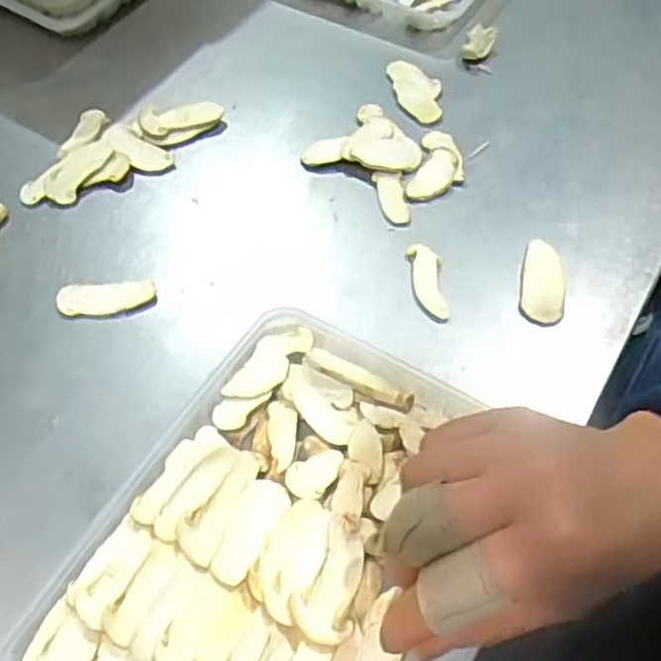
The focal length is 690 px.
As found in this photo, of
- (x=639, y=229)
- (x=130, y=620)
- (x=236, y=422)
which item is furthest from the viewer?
(x=639, y=229)

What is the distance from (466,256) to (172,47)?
0.353 metres

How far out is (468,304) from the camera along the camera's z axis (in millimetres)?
410

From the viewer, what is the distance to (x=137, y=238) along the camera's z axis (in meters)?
0.456

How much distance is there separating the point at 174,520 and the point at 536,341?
0.225 meters

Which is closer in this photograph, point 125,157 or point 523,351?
point 523,351

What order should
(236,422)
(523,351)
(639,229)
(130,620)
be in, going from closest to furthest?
(130,620)
(236,422)
(523,351)
(639,229)

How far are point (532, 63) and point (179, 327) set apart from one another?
0.332 meters

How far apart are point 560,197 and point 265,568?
0.308 m

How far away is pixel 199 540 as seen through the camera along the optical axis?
1.020 feet

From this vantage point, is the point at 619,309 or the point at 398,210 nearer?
the point at 619,309

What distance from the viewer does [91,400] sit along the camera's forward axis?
38.6 cm

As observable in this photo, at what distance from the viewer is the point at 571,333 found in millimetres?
402

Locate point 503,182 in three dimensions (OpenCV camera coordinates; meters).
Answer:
(0.117, -0.100, 0.465)

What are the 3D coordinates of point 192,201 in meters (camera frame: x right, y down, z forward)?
(-0.095, -0.089, 0.472)

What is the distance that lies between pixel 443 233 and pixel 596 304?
10.4 cm

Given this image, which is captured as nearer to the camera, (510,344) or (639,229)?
(510,344)

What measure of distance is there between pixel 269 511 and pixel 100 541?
79 mm

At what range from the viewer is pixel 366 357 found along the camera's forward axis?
1.231ft

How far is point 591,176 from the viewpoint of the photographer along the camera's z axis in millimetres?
463

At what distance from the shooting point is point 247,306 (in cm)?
42.3

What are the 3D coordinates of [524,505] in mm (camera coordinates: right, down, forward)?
(70, 63, 246)

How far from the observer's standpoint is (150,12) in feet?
2.023
